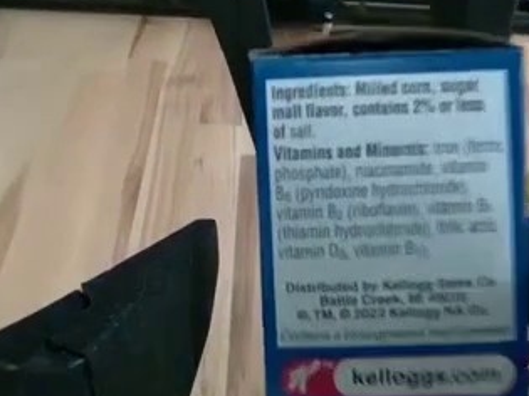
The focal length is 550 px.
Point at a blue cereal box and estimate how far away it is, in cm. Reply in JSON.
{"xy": [388, 128], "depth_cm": 8.3}
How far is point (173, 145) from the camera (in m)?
0.532
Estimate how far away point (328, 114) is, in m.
0.083
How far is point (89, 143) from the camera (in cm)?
52.3
